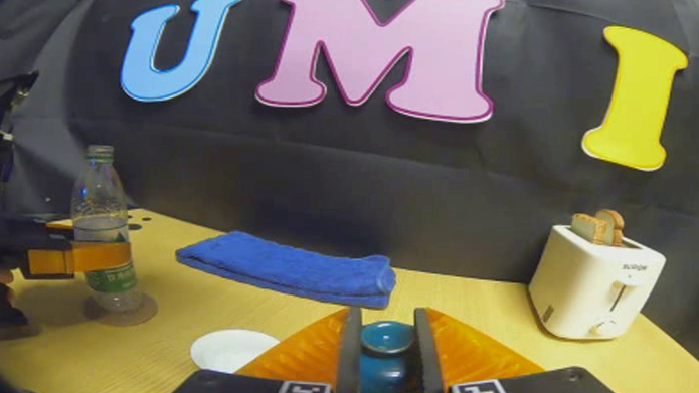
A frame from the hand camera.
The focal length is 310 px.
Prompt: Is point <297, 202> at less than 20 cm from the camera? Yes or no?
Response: no

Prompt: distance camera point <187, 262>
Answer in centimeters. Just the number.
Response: 43.8

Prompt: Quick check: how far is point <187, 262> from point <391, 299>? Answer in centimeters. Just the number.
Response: 33.6

